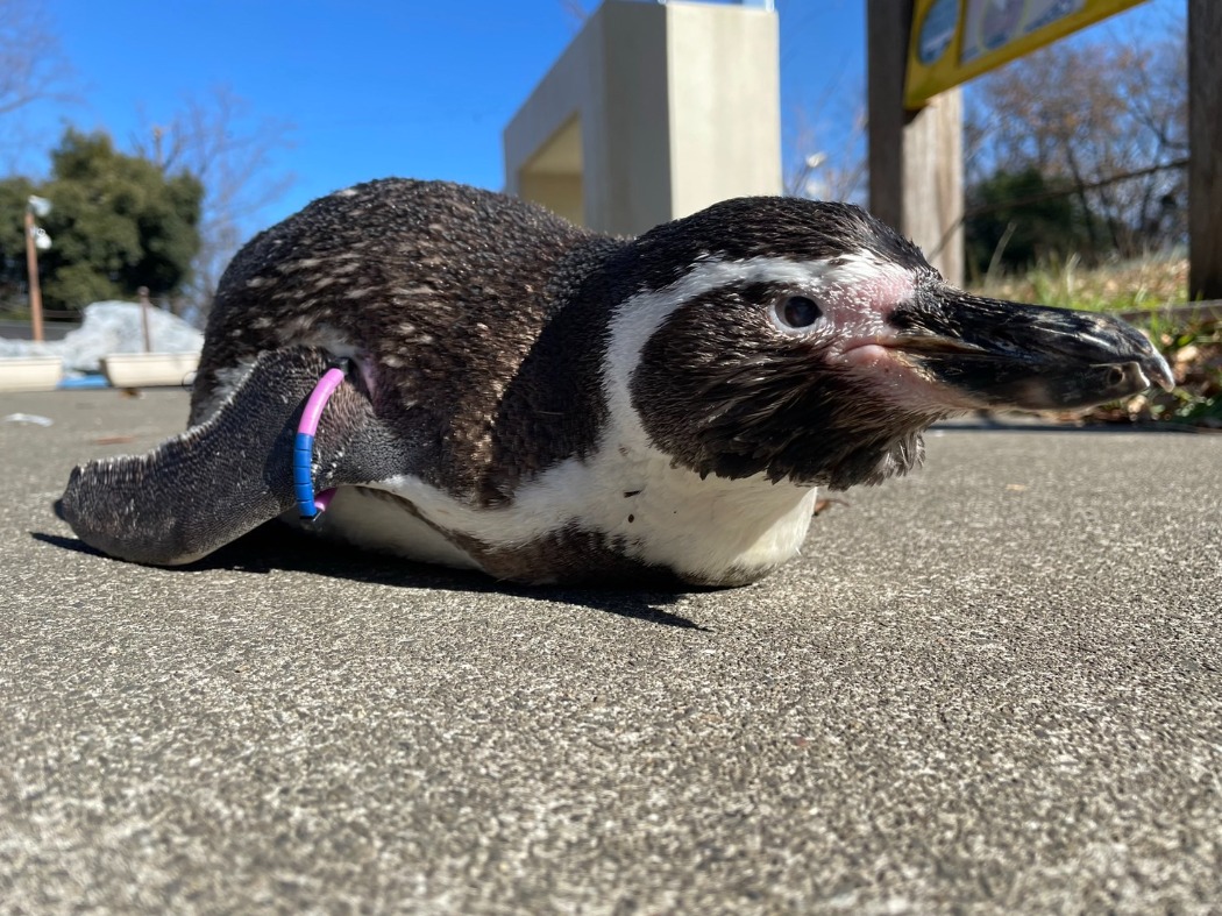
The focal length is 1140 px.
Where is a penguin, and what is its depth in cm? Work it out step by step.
Position in the image: (581, 384)
Edges: (76, 469), (1145, 341)
Apparent size = √((1145 − 76)² + (469 − 341)²) = 1077 px
Actual size ≈ 33.0 cm
Distance from the camera = focal length × actual size ÷ apparent size = 1140 × 33.0 ÷ 1077 = 34.9 cm
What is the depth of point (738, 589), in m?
0.370
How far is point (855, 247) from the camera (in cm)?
31.5
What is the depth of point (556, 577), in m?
0.361
